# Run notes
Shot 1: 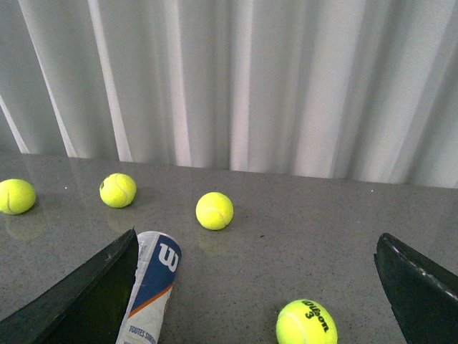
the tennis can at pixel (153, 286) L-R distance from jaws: left: 0.099 meters
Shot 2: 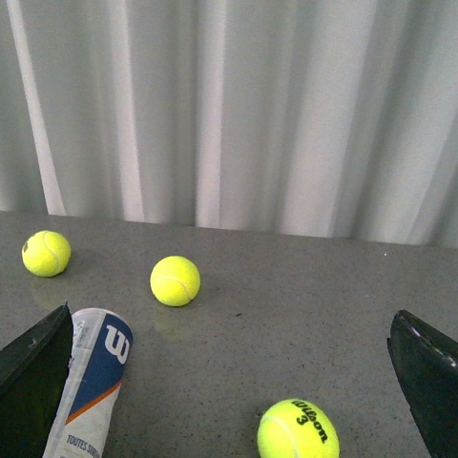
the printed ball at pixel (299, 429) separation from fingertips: 0.261 meters
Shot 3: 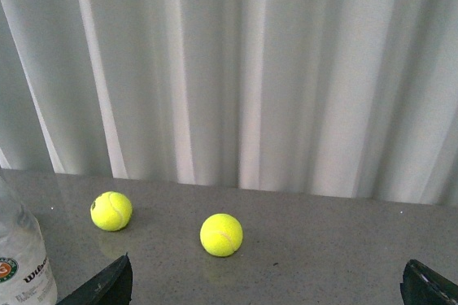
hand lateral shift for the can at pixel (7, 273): left: 0.223 meters
